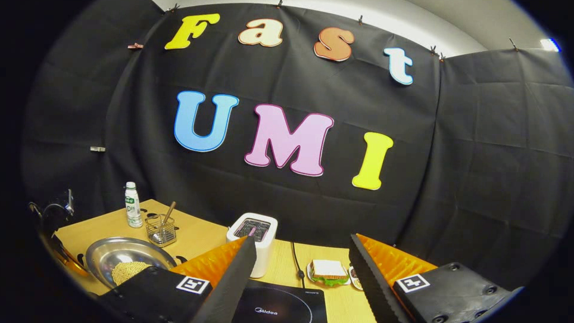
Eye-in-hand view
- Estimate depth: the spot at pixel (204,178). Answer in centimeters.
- 91.7 cm
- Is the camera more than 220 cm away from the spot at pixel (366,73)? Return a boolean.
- False
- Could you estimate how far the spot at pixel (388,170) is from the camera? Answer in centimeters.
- 94.3 cm
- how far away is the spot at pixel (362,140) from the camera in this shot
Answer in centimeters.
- 93.1 cm
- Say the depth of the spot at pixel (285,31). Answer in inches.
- 34.4 in
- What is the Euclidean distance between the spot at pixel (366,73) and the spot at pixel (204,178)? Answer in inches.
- 43.0 in
